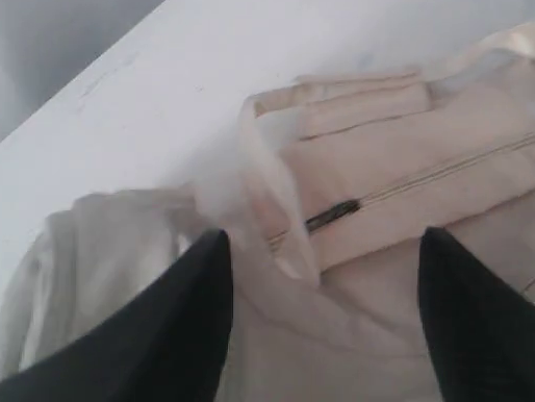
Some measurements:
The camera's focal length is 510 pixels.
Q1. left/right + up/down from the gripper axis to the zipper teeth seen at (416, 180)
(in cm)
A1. Shift 7.3 centimetres to the right and 9.8 centimetres down.

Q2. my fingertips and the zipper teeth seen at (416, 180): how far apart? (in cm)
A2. Distance is 27.1 centimetres.

